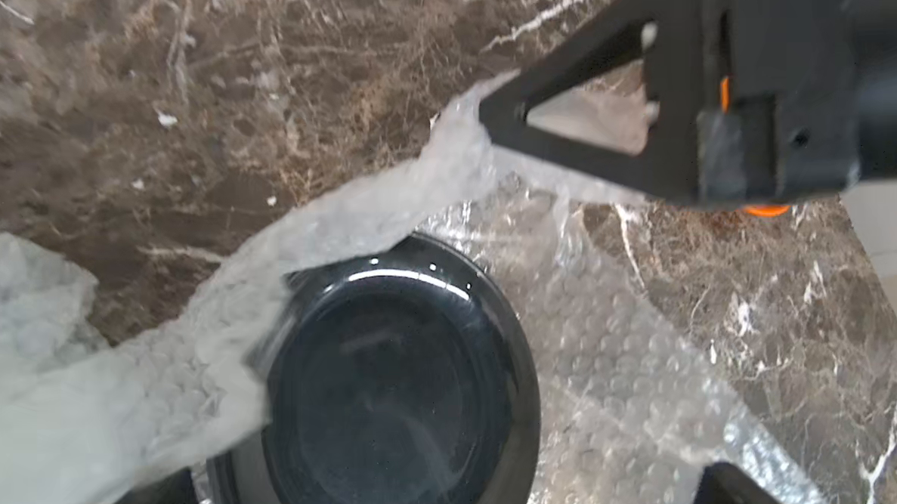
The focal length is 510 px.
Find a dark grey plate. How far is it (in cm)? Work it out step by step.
Position in the image: (389, 436)
Endpoints: (265, 381), (527, 499)
Size in the image = √((527 − 265)² + (499 − 381)²) = 287 px
True size ≈ 12.7 cm
Distance from the camera = focal length × true size ÷ size in the image = 510 × 12.7 ÷ 287 = 22.6 cm
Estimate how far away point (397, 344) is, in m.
0.240
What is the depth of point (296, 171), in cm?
25.0
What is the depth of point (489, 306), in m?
0.253
